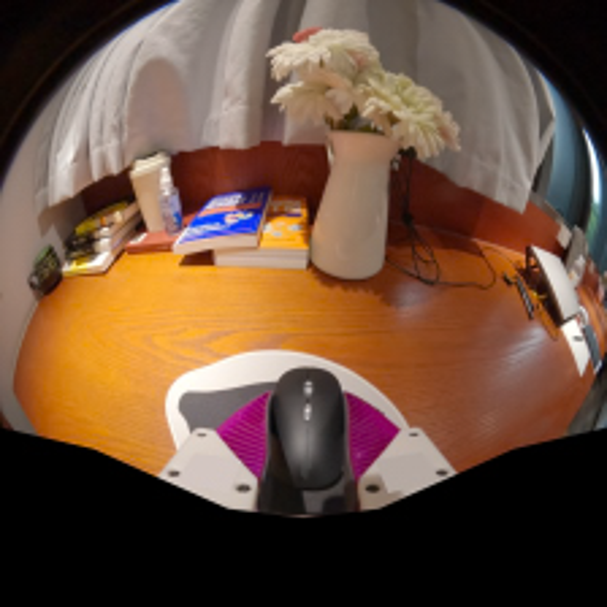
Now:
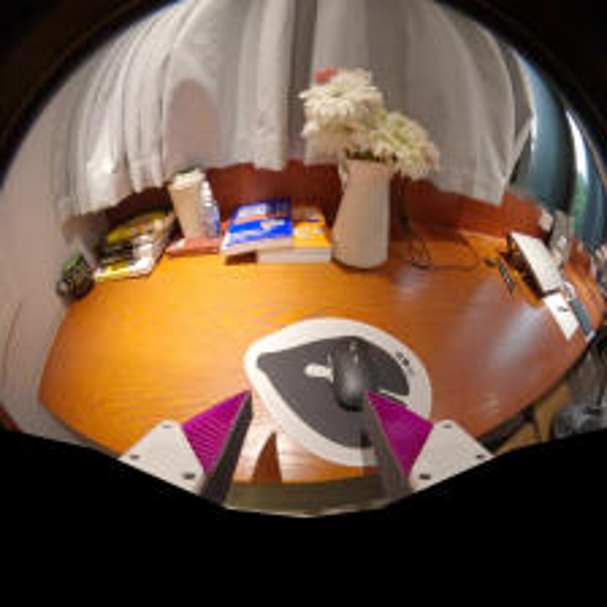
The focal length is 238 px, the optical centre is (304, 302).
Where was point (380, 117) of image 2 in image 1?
[376, 76]
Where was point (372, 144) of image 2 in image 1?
[359, 103]
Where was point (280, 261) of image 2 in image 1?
[242, 264]
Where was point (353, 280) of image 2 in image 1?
[333, 295]
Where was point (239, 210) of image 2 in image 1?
[210, 200]
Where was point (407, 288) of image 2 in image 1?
[406, 310]
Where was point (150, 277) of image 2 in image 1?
[106, 276]
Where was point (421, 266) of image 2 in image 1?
[426, 281]
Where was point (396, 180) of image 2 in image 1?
[403, 172]
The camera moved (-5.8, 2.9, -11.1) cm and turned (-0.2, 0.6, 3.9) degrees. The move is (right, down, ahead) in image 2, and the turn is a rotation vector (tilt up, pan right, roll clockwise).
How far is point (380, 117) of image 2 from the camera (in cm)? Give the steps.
In image 1: (376, 76)
Lens distortion: too large to triangulate
Depth by eye ≈ 25.7 cm
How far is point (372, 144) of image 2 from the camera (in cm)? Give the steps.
In image 1: (359, 103)
Lens distortion: too large to triangulate
Depth by eye ≈ 27.0 cm
